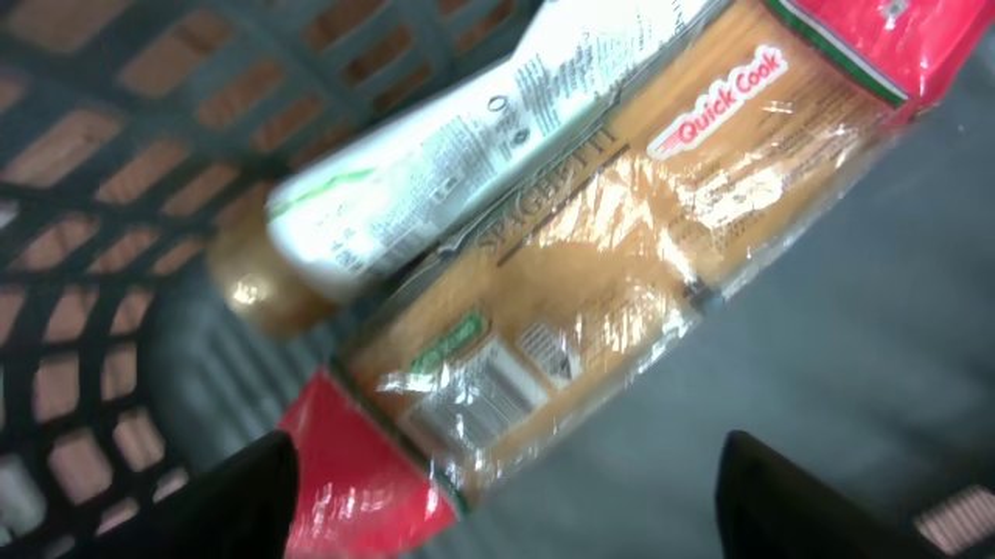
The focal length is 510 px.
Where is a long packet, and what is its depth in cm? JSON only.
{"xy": [557, 295], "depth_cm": 16.0}
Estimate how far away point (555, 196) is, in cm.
16.2
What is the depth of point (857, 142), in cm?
14.7
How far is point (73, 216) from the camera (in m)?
0.139
